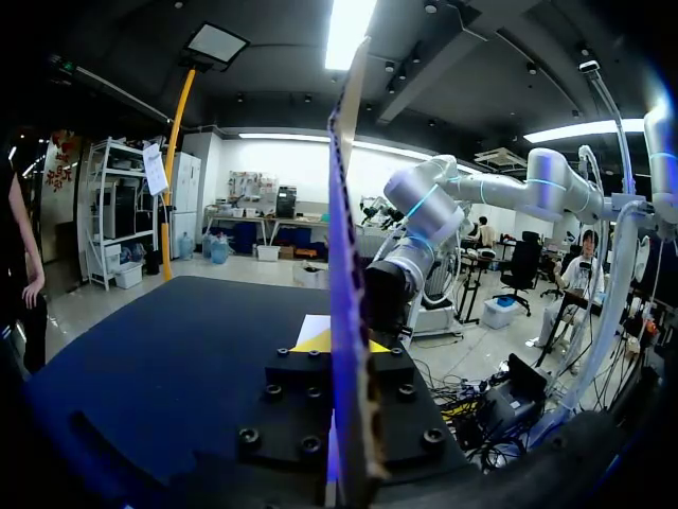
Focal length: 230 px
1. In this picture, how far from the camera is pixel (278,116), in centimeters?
approx. 401.2 centimeters
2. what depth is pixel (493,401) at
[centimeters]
approx. 67.0 centimeters
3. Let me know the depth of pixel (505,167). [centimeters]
approx. 430.9 centimeters
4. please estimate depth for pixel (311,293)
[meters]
approx. 0.673 meters
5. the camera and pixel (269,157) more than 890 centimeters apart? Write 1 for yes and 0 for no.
0
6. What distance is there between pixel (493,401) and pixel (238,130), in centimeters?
approx. 565.3 centimeters
